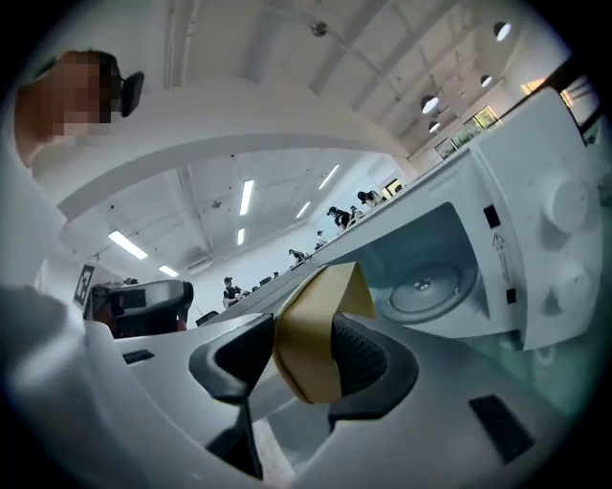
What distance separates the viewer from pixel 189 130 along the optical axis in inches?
32.13

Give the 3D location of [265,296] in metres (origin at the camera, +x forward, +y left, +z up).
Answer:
(0.292, 0.083, -0.118)

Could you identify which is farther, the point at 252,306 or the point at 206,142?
the point at 206,142

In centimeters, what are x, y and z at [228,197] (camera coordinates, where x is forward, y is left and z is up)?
(385.1, 222.8, 130.3)

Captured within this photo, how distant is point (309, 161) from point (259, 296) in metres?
5.39

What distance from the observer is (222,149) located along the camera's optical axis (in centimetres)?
105.1

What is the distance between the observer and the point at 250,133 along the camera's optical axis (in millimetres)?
1082

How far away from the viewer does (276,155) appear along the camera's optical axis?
3599 mm

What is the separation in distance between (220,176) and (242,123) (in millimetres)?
2471

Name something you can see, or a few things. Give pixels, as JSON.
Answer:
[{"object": "round turntable", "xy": [425, 287]}, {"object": "single microwave", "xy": [535, 238]}]

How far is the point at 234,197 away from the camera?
404.7cm

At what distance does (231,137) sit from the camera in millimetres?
998

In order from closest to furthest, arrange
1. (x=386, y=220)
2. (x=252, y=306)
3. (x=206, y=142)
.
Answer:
(x=386, y=220), (x=252, y=306), (x=206, y=142)

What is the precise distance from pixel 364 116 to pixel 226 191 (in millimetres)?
4689

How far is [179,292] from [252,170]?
417.9cm

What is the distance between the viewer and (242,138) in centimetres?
107.2

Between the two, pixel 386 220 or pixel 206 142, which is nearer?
pixel 386 220

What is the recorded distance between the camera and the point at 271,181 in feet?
15.00
